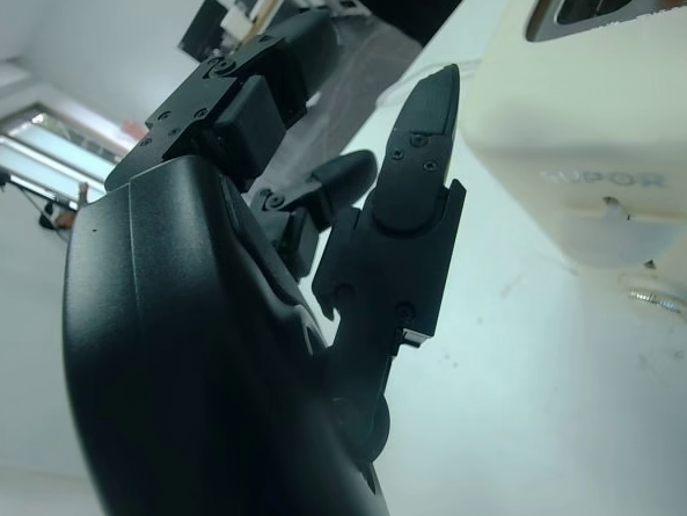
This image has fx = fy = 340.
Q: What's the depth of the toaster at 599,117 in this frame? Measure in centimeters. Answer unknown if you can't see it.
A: 10.5 centimeters
